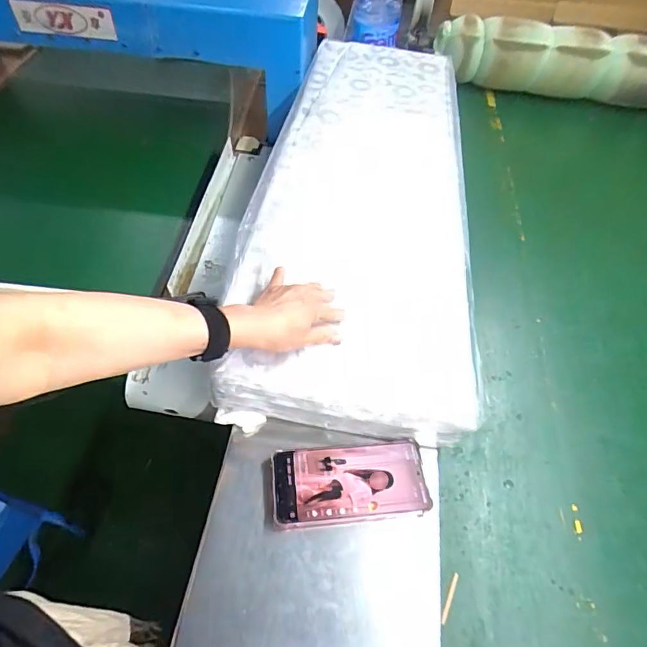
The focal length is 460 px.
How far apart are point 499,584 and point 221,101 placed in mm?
1067

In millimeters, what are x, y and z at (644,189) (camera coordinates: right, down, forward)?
(907, -380, 1308)

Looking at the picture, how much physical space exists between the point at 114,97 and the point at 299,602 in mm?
1126

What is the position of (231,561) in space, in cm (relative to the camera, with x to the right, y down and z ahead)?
(-8.9, 23.2, 44.9)

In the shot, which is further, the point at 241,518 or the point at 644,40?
the point at 644,40

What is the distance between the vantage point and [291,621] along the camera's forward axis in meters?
0.421

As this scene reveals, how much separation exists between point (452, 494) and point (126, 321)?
1.310 feet

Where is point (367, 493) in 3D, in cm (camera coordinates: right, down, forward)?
(4.6, 17.7, 48.3)

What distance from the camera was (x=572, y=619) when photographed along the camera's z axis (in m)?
0.461

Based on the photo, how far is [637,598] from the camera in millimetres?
477

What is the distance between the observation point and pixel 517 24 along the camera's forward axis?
1153 mm

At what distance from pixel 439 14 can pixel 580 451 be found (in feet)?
3.655

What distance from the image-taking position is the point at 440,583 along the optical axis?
18.47 inches

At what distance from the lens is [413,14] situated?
1116 millimetres

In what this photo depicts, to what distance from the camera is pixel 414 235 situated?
69.1 centimetres

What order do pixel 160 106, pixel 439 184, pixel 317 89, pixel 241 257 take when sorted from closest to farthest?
pixel 241 257
pixel 439 184
pixel 317 89
pixel 160 106

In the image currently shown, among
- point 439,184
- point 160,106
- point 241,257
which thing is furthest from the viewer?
point 160,106

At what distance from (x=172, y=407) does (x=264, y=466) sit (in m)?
0.198

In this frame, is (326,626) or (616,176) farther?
(616,176)

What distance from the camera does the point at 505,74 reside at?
1134mm

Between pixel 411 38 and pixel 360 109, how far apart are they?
48.3cm

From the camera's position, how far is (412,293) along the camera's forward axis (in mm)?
621
